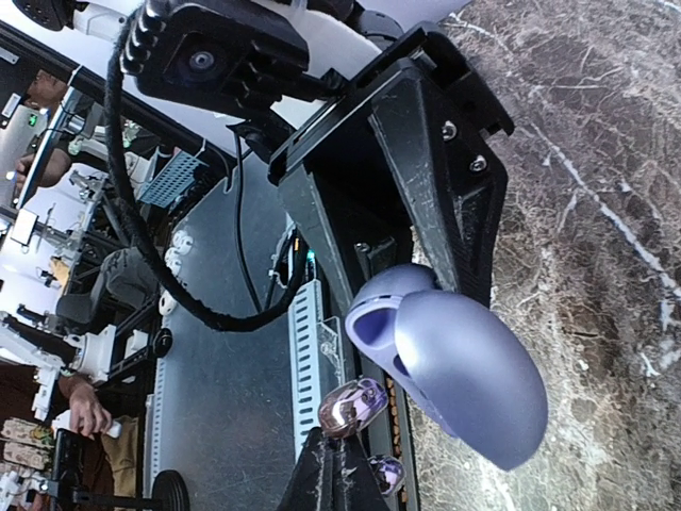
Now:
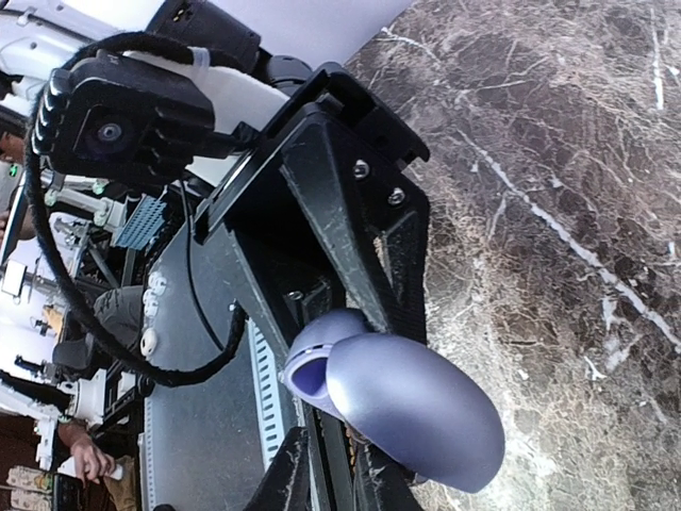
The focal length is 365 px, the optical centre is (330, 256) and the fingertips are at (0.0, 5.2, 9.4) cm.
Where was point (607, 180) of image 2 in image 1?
[672, 192]
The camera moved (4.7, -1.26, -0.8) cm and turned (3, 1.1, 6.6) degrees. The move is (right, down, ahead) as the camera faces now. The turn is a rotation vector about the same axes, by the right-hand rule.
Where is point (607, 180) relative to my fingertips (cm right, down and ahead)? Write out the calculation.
Same point in image 1: (672, 192)
Lens distortion: too large to triangulate
Estimated depth ≈ 19.0 cm
Right of the camera ≈ 18.3 cm
Down from the camera ≈ -5.0 cm
Offset = (right, down, depth) - fingertips = (18.3, -5.0, 19.0) - (0.0, 5.2, 9.4) = (18.3, -10.2, 9.6) cm
Would closing now pinch that exact spot? no
